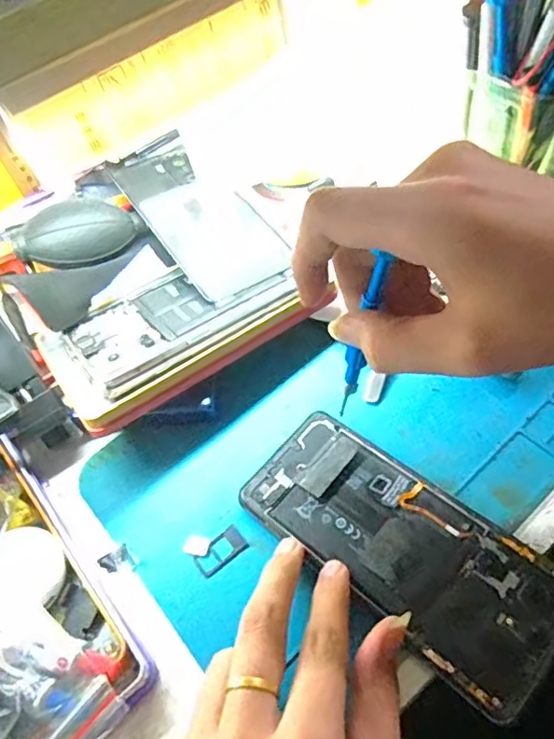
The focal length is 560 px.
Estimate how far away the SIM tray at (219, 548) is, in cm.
29.7
